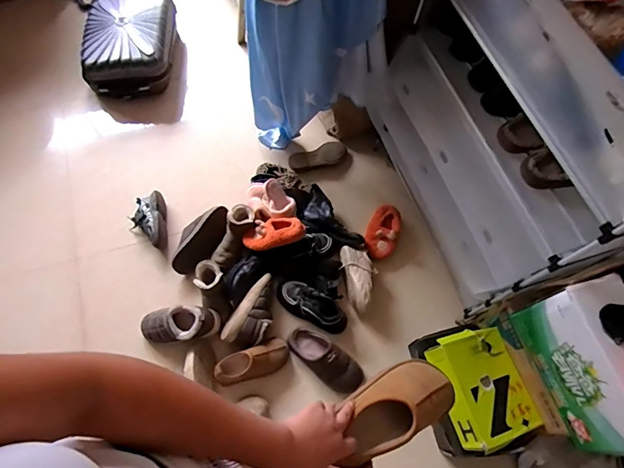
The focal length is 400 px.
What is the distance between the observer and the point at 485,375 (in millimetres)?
1192

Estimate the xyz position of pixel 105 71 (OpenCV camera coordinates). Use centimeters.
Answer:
(-90.9, -71.6, 177.6)

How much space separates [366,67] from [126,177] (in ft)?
3.815

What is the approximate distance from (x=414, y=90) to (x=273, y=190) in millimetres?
614

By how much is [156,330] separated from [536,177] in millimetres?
1234

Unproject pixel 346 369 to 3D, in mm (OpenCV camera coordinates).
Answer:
(114, 452, 1343)

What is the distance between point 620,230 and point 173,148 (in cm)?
165.8

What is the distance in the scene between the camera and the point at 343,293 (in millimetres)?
1529

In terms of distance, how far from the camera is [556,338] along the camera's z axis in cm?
98.4

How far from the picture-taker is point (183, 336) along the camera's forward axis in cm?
132.6

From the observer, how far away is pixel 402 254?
1.598 m

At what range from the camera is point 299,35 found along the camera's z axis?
4.047 feet

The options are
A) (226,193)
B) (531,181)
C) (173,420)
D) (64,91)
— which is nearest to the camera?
(173,420)

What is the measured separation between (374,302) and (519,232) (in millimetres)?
711

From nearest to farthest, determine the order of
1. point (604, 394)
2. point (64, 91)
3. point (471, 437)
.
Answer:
1. point (604, 394)
2. point (471, 437)
3. point (64, 91)

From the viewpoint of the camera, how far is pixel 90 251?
163.4 centimetres

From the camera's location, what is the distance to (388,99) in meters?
1.365

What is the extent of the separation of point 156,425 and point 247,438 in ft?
0.318

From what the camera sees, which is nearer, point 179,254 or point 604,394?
point 604,394

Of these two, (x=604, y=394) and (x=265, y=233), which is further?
(x=265, y=233)

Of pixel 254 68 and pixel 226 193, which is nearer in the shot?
pixel 254 68

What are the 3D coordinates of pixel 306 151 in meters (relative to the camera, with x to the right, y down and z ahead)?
(-0.024, -0.365, 1.784)

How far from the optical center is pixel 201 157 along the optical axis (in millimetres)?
1795
